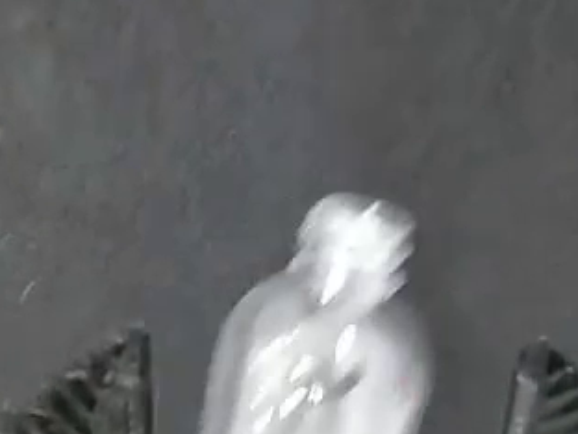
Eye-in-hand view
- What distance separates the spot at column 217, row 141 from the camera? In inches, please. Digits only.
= 6.8
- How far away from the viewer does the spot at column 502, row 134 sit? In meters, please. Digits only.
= 0.178
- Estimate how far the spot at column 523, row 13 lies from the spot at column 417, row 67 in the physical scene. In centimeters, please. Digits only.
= 2.2
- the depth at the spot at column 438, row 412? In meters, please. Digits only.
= 0.200
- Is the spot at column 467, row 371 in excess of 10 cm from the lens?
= Yes
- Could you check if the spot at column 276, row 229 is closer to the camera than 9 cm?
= No
